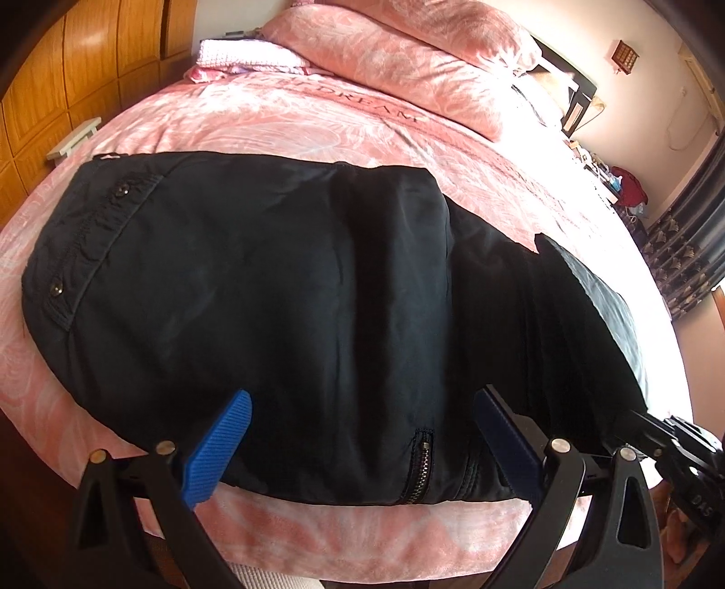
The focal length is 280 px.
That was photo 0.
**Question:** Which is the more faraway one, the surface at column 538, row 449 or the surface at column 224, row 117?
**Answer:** The surface at column 224, row 117

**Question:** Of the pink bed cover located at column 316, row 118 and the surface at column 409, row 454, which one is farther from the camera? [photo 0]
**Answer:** The pink bed cover located at column 316, row 118

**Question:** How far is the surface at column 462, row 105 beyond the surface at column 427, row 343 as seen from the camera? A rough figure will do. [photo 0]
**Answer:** 31 cm

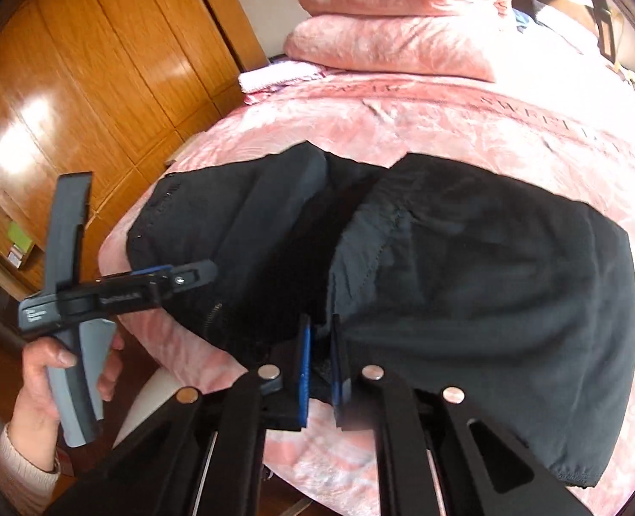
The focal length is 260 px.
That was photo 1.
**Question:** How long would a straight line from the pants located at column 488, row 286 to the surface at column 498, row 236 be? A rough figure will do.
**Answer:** 5 cm

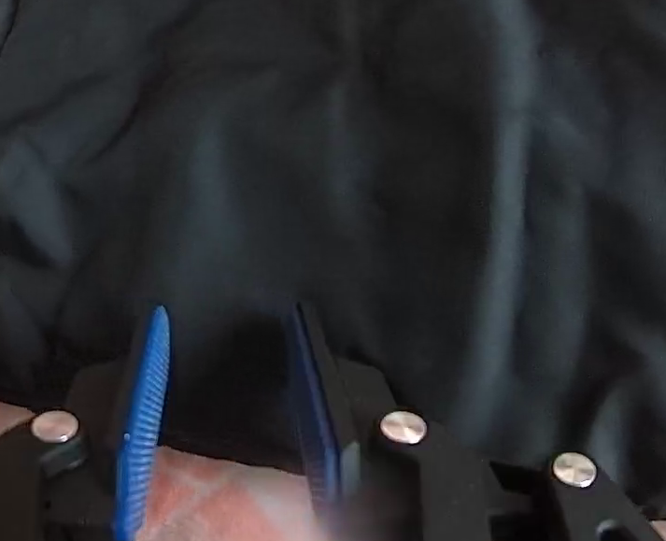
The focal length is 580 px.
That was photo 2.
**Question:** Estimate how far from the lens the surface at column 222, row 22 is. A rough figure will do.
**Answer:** 16 cm

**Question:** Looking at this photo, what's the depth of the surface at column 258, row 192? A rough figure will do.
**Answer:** 14 cm

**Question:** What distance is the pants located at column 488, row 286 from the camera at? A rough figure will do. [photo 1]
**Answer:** 16 cm

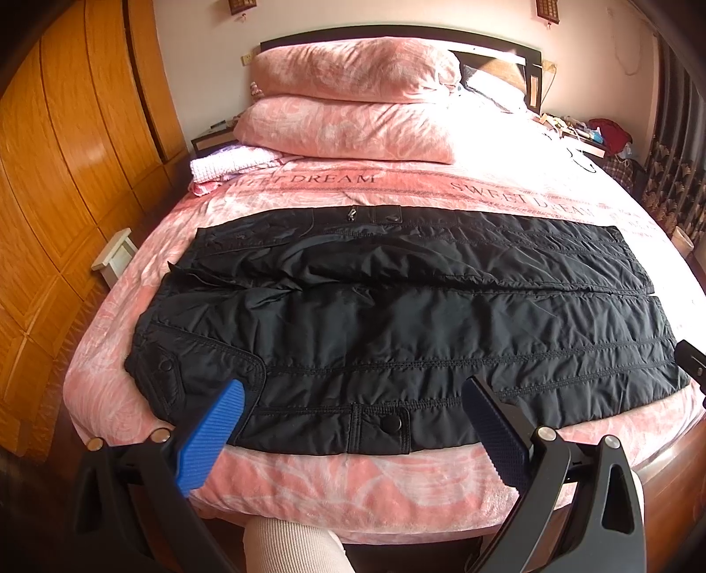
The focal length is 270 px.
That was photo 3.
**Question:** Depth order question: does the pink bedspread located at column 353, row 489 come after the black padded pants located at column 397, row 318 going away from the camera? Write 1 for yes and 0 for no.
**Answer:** 0

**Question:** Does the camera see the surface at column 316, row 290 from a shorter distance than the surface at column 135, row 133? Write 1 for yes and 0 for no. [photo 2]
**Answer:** 1

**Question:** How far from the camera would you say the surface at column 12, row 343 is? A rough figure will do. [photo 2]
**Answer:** 15 cm

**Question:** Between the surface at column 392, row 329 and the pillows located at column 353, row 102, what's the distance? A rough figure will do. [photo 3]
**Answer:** 63 cm

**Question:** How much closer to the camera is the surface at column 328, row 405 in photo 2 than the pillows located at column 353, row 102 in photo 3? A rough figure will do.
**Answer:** 49 cm

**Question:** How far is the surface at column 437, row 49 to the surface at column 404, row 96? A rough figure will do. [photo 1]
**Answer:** 18 cm

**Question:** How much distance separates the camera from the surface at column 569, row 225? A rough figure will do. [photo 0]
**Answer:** 41 cm

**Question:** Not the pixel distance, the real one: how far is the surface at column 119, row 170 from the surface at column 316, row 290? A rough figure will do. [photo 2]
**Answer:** 7 cm

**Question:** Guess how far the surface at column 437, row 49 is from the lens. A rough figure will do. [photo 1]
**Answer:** 39 cm

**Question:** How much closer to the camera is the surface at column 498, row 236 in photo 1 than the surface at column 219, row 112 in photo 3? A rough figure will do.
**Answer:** 138 cm

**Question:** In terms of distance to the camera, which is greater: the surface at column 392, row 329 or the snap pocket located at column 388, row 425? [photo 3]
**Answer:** The surface at column 392, row 329

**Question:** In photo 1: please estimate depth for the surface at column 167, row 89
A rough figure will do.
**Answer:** 127 cm

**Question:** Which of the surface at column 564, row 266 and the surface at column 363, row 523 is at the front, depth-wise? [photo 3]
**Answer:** The surface at column 363, row 523

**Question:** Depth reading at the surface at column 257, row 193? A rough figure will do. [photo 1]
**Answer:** 28 cm

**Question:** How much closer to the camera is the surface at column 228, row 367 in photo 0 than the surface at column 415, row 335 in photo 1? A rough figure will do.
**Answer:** 4 cm

